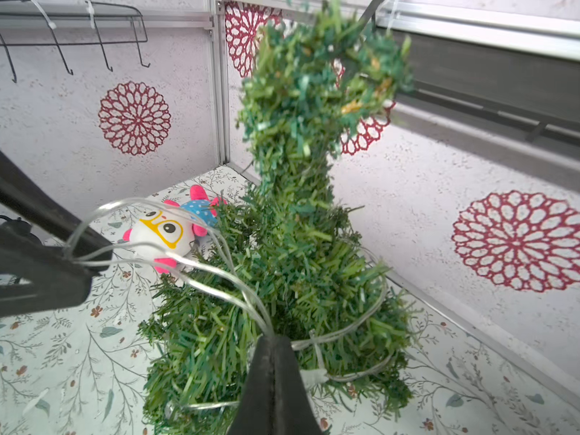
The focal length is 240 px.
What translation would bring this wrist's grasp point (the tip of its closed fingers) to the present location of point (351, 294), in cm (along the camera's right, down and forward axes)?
(4.4, -0.4, 6.0)

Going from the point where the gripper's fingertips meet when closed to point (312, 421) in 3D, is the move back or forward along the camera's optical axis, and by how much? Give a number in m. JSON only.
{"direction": "back", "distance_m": 0.036}

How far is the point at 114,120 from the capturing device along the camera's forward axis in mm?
545

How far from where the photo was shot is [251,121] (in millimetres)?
95

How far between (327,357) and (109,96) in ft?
2.144

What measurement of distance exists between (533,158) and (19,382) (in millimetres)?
783

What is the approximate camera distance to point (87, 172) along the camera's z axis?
55.3cm

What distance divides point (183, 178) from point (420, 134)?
664mm

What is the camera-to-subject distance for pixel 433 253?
0.515m

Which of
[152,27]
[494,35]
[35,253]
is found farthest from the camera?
[152,27]

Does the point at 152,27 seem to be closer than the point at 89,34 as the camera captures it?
No

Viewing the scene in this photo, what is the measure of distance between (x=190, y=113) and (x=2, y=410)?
653 mm

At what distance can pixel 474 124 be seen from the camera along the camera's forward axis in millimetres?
386

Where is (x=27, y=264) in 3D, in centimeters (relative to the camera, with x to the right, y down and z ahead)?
(-9.2, 1.5, 7.8)

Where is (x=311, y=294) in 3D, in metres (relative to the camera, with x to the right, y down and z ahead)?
(0.013, 0.044, 0.152)

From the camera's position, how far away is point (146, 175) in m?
0.670

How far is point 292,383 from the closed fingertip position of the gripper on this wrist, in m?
0.027

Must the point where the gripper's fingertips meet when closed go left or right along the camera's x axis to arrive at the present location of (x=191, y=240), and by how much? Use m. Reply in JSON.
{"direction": "left", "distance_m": 0.199}

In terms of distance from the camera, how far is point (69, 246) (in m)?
0.098

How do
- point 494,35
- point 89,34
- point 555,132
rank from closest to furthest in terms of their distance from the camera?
point 555,132, point 494,35, point 89,34

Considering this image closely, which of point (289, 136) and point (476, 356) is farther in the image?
point (476, 356)

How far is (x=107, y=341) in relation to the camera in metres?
0.375

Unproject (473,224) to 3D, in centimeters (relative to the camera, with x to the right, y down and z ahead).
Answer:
(31.8, 1.1, 44.8)

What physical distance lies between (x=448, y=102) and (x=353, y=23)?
0.952 ft

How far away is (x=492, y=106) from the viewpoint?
0.861 feet

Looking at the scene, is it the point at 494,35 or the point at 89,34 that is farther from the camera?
the point at 89,34

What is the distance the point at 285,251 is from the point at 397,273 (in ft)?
1.676
